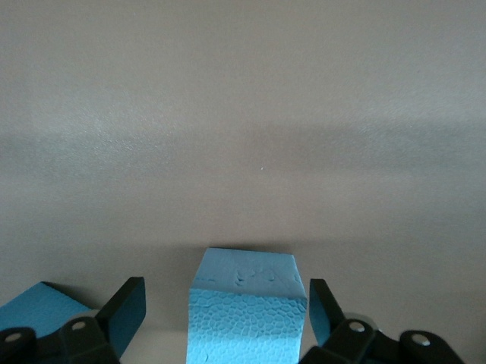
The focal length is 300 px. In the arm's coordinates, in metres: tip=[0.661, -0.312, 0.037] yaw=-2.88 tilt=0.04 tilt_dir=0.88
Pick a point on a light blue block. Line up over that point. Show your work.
Light blue block: pixel (247, 315)
Spot straight below the gripper: (226, 296)
Gap right in the image ≈ 0.011 m
Gap up in the image ≈ 0.000 m
Image right, in the arm's axes = (cos(yaw), sin(yaw)) = (cos(-2.88), sin(-2.88)) = (-0.966, -0.259)
Image up, in the arm's axes = (-sin(yaw), cos(yaw)) = (0.259, -0.966)
Move = gap right · image right + gap up · image up = 0.011 · (-0.966, -0.259) + 0.000 · (0.259, -0.966) = (-0.011, -0.003) m
Goal = tip + move = (0.661, -0.312) + (-0.011, -0.003) = (0.650, -0.315) m
Distance to move = √((-0.011)² + (-0.003)²) = 0.011 m
Lined up to begin with (within 0.02 m)? 0.011 < 0.02, so yes
